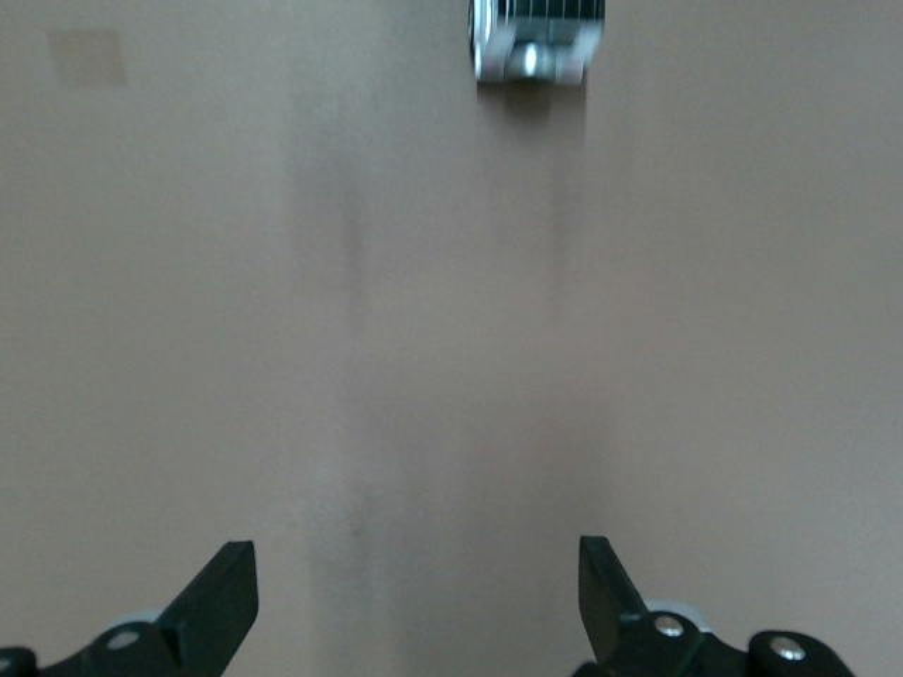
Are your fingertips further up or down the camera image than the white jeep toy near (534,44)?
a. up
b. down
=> b
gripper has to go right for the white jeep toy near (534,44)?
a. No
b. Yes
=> b
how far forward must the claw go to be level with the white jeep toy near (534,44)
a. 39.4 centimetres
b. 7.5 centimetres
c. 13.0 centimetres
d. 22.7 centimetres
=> b
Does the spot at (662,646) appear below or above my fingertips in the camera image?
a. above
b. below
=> b
